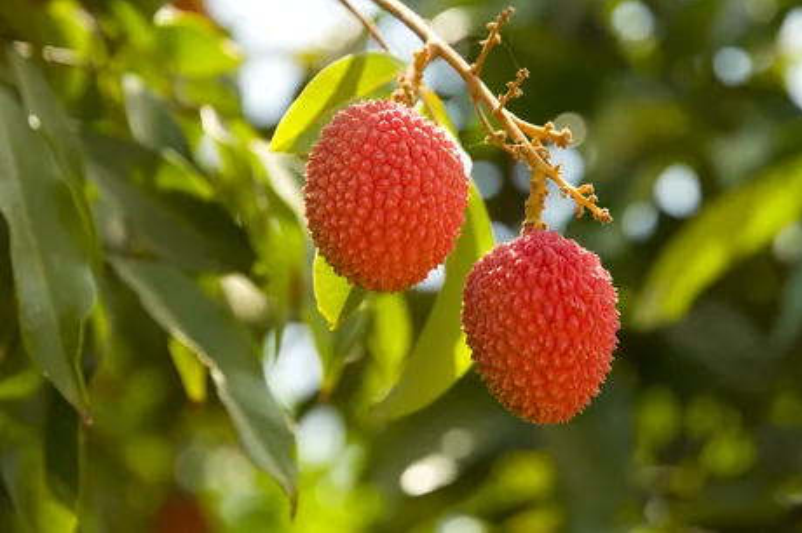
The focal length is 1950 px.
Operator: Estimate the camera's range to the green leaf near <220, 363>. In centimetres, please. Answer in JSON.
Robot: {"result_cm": 42.2}
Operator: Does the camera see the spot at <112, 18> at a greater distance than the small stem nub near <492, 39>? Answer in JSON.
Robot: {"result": true}
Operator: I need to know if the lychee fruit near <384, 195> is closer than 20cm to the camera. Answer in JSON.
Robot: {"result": false}
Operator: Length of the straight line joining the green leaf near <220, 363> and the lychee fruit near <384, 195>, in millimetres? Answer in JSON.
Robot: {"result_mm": 87}
